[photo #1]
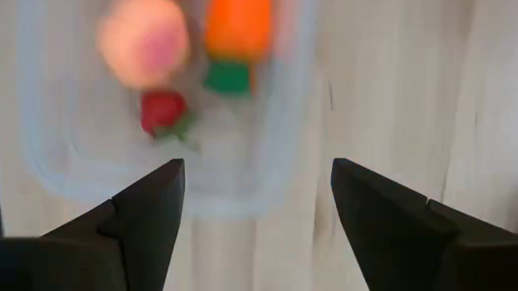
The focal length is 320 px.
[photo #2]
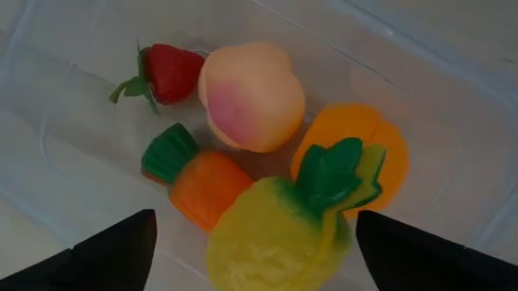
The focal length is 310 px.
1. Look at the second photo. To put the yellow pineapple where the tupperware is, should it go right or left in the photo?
left
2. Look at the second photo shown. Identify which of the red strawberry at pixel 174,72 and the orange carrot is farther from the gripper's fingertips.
red strawberry
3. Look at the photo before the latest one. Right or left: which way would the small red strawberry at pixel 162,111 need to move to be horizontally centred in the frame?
right
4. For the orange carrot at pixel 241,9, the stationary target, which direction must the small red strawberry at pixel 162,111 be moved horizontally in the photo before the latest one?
right
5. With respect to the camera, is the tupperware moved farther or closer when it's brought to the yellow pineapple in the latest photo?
closer
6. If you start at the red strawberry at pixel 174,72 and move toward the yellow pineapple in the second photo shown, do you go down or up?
down
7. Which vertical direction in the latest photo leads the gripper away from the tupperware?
down
